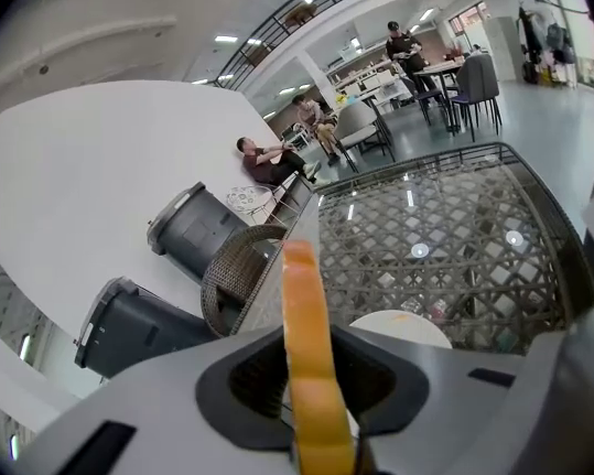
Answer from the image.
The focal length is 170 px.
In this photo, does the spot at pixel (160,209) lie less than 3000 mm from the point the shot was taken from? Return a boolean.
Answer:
True
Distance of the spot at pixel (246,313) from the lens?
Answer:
Somewhere near 14.6 in.
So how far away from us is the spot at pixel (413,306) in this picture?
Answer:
It's roughly 7.6 in from the lens.
